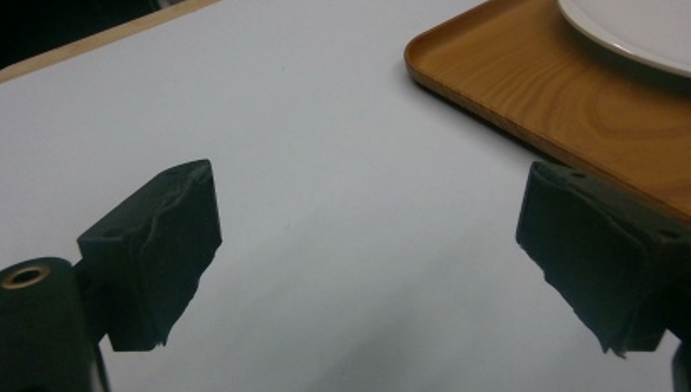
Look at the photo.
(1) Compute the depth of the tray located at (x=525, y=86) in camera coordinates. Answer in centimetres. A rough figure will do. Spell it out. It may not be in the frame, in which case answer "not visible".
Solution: twenty-one centimetres
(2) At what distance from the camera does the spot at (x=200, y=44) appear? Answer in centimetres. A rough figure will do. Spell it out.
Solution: thirty-one centimetres
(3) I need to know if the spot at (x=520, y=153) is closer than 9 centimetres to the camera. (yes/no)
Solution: no
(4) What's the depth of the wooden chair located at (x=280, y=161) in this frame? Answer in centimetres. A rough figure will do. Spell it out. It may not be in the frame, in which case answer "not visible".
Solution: not visible
